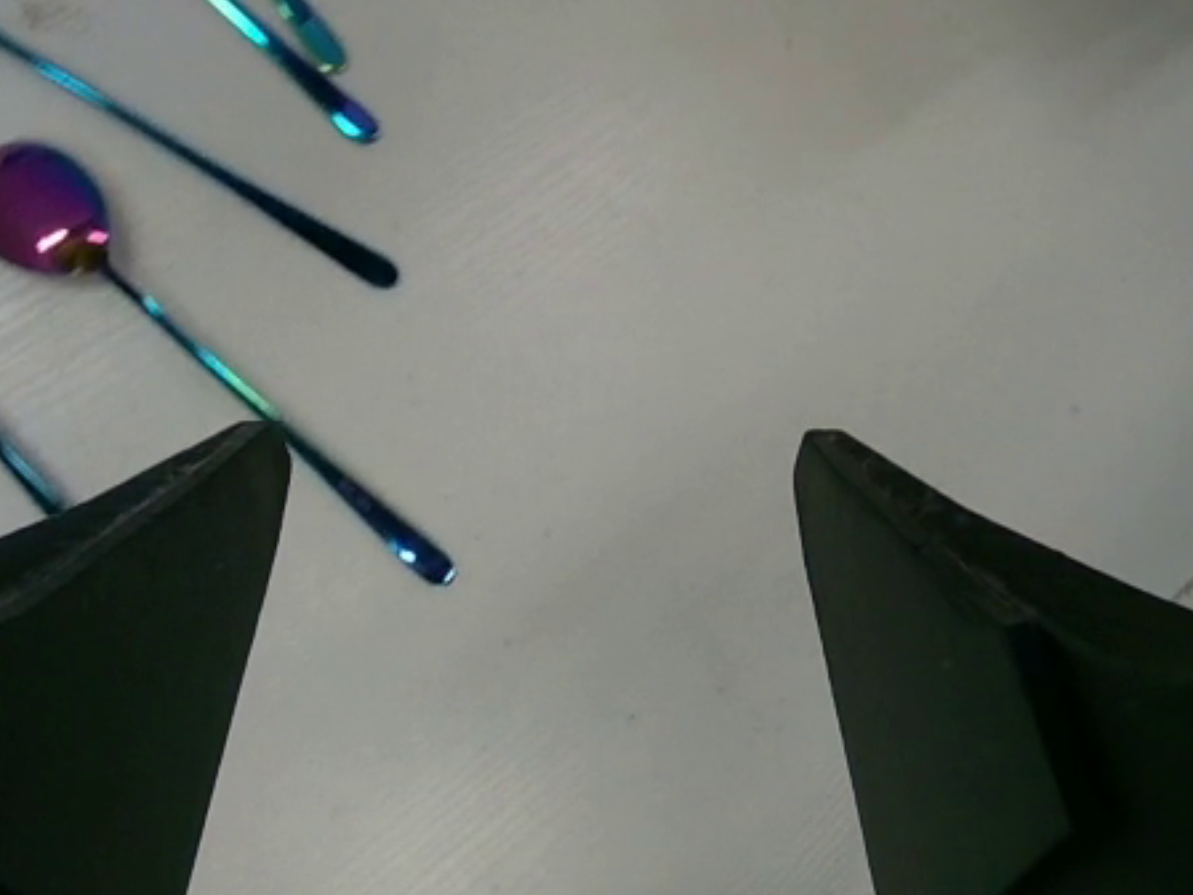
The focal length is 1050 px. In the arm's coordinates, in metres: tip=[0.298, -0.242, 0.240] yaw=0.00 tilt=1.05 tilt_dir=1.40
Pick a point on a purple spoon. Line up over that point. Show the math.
Purple spoon: at (35, 209)
Spot straight below the gripper: (377, 467)
Offset right in the picture ≈ -0.110 m
Offset up in the picture ≈ 0.078 m
Picture right, in the arm's axes = (cos(yaw), sin(yaw)) = (cos(0.00), sin(0.00)) = (1.000, 0.000)
Picture up, in the arm's axes = (-sin(yaw), cos(yaw)) = (0.000, 1.000)
Move = offset right * picture right + offset up * picture up = -0.110 * (1.000, 0.000) + 0.078 * (0.000, 1.000) = (-0.110, 0.078) m
Target = tip + move = (0.298, -0.242) + (-0.110, 0.078) = (0.188, -0.164) m
Distance to move = sqrt((-0.110)^2 + 0.078^2) = 0.135 m
Lined up before the move (within 0.02 m)? 0.135 >= 0.02, so no
